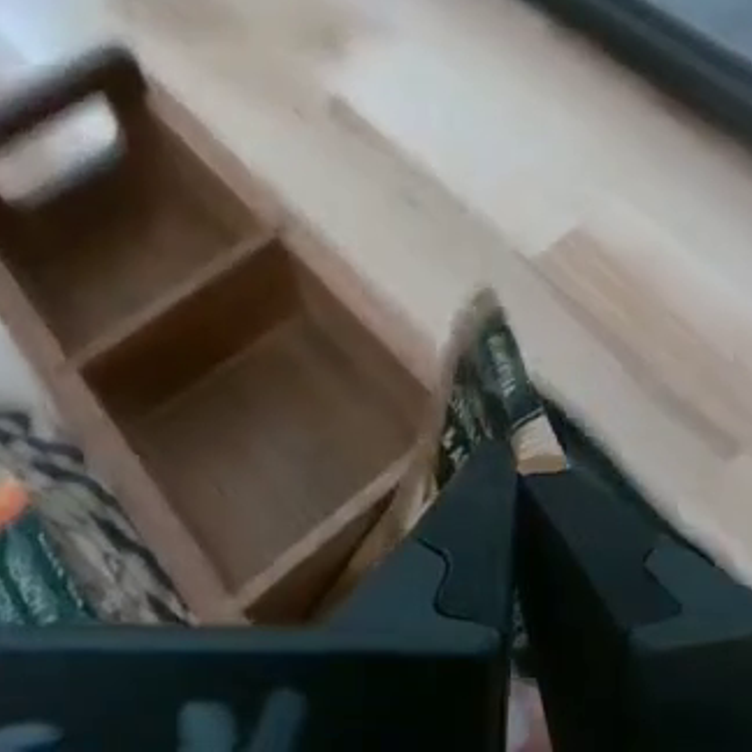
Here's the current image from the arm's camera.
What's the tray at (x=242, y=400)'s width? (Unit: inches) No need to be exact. around 3in
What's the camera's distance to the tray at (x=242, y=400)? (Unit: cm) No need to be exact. around 23cm
